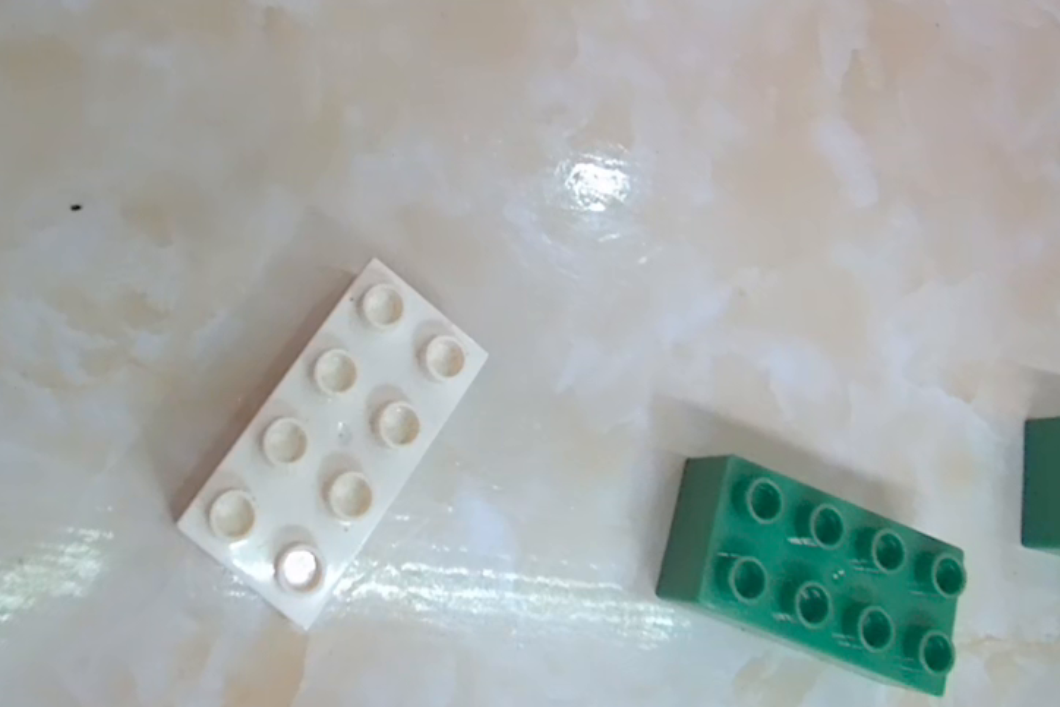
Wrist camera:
Input: Along its longest axis, how long is the white two-by-four brick seen at (334, 441)? Round it.
Output: 6cm
Input: Sanity check: how long is the dark green two-by-four brick seen at (784, 558) really? Round it.
Output: 7cm
Input: Does a 1cm opening suffice to grasp the white two-by-four brick seen at (334, 441) across its width? Yes or no?
Output: No
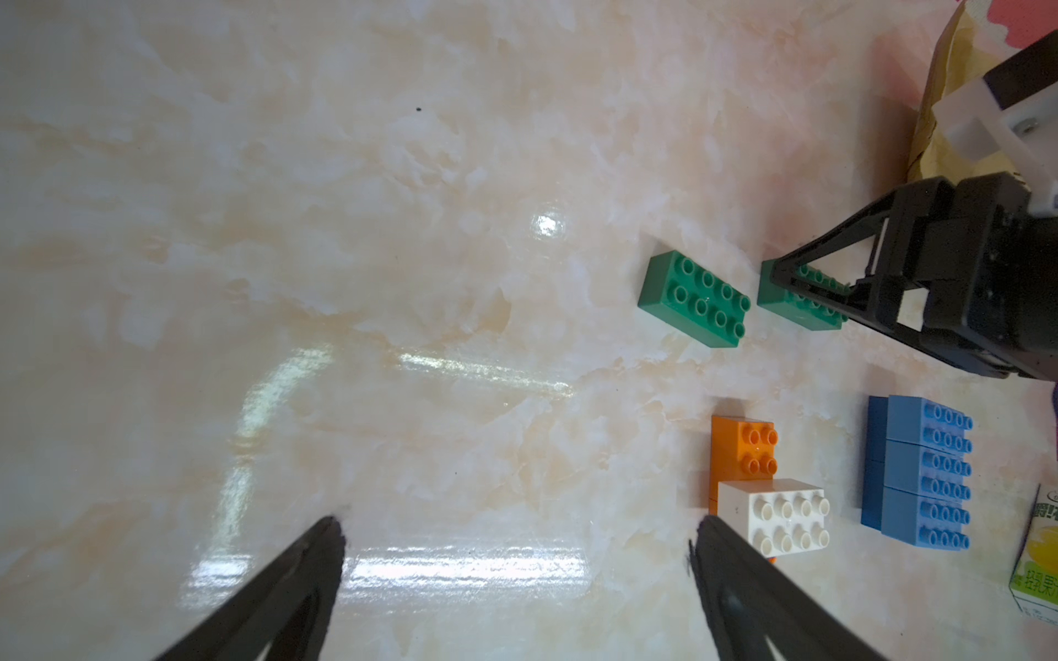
Input: Along its longest axis, how long is the green brick seen at (685, 294)? Round it.
Output: 7cm
